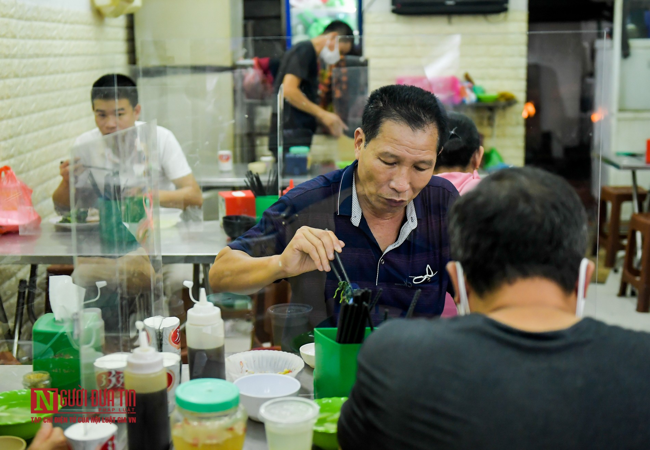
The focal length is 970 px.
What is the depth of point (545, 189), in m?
1.628
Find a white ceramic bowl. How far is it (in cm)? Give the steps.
Position in the image: (262, 363)
Endpoints: (225, 365), (304, 363)
Span in the image = sqrt((304 - 225)^2 + (365 - 363)^2) = 79 px
Real span ≈ 16.5 cm
Distance from the camera = focal length * real span / span in the image = 970 * 16.5 / 79 = 202.6 cm
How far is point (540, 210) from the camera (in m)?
1.609
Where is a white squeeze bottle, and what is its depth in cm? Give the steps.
Position in the image: (204, 339)
Endpoints: (191, 281), (209, 376)
Span in the image = sqrt((209 - 191)^2 + (376 - 281)^2) = 97 px
Real span ≈ 18.5 cm
Distance from the camera = focal length * real span / span in the image = 970 * 18.5 / 97 = 185.0 cm
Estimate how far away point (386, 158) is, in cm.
235.0
